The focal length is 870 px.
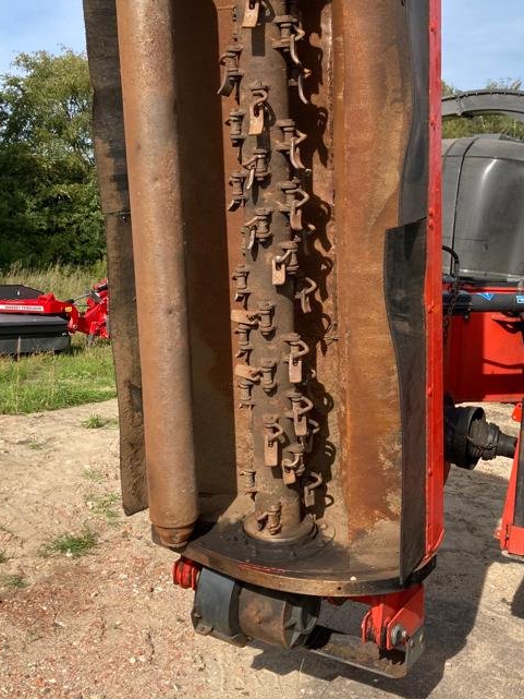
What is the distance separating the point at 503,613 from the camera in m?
4.39

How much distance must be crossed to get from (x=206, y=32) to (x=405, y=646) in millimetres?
2049

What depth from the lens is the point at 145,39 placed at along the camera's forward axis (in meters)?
2.37

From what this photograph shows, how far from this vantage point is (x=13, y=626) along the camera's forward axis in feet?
13.5

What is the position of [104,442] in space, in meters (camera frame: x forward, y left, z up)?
(6.94, 1.25, -0.73)

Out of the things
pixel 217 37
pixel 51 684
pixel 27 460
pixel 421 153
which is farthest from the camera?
pixel 27 460

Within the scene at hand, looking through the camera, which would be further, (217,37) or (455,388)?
(455,388)

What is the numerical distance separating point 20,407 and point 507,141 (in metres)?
6.02

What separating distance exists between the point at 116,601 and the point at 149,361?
222 centimetres

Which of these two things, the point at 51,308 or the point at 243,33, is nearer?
the point at 243,33

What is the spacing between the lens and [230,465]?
305 centimetres

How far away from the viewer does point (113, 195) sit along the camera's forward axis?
2.75m

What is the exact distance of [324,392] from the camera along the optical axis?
9.44 feet

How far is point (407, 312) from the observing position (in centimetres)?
242

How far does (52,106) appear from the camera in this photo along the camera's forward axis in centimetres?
2666

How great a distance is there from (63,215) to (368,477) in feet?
76.7

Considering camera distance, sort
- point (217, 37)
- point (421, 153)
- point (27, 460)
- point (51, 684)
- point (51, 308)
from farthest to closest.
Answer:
1. point (51, 308)
2. point (27, 460)
3. point (51, 684)
4. point (217, 37)
5. point (421, 153)

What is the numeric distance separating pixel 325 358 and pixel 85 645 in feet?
6.44

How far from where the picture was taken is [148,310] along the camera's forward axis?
8.36 ft

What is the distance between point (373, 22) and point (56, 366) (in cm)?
800

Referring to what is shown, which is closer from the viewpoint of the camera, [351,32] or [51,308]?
[351,32]

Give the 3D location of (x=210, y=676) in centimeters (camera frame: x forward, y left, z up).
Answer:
(371, 21, -135)

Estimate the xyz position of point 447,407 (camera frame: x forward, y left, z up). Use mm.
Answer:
(3474, -723, -223)
